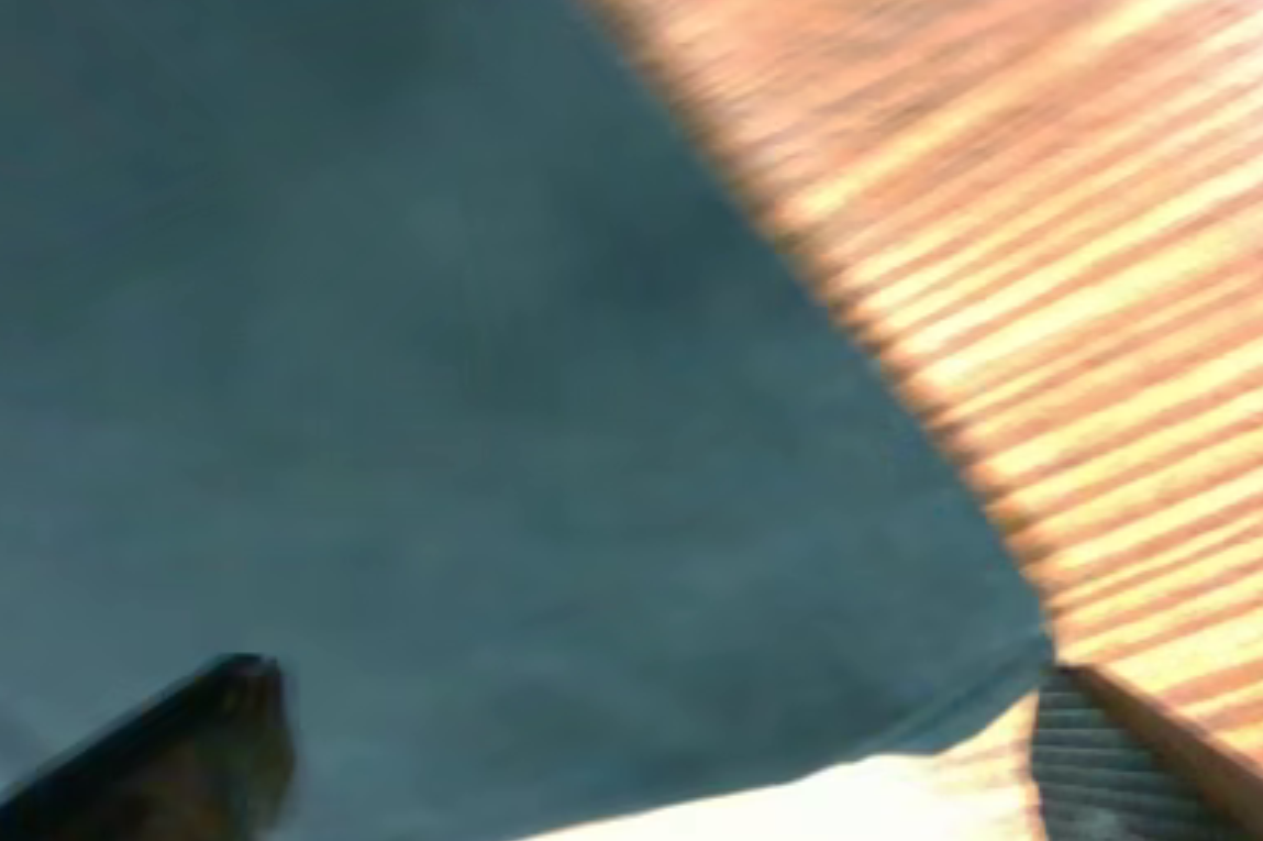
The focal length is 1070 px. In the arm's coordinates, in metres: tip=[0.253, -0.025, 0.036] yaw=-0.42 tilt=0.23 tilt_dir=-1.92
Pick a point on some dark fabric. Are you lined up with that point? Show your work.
Dark fabric: pixel (212, 314)
Going straight down, the gripper lands at: (654, 354)
Error right in the image ≈ -0.053 m
Error up in the image ≈ 0.007 m
Image right, in the arm's axes = (cos(yaw), sin(yaw)) = (cos(-0.42), sin(-0.42)) = (0.913, -0.408)
Image up, in the arm's axes = (-sin(yaw), cos(yaw)) = (0.408, 0.913)
Move = error right * image right + error up * image up = -0.053 * (0.913, -0.408) + 0.007 * (0.408, 0.913) = (-0.046, 0.028) m
Goal = tip + move = (0.253, -0.025) + (-0.046, 0.028) = (0.207, 0.003) m
Length of the move = sqrt((-0.046)^2 + 0.028^2) = 0.054 m
Lined up (within 0.02 m)? 0.054 >= 0.02, so no
